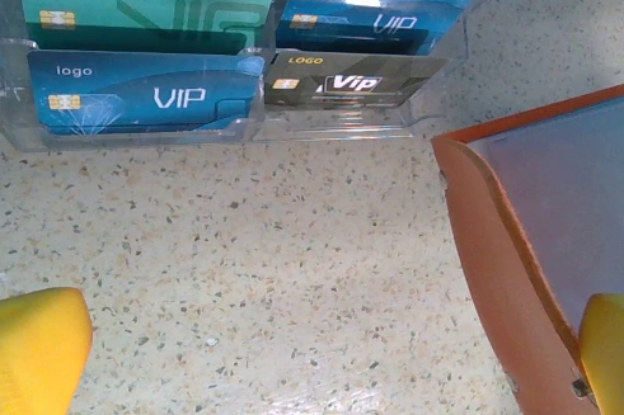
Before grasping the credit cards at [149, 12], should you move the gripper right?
no

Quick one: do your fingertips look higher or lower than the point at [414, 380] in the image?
higher

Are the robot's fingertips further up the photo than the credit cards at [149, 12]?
no

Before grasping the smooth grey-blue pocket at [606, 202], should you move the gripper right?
yes

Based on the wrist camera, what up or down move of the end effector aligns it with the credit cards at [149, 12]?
up: 32 mm

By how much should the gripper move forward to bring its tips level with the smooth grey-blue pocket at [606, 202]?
55 mm

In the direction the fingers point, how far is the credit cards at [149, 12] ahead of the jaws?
113 mm

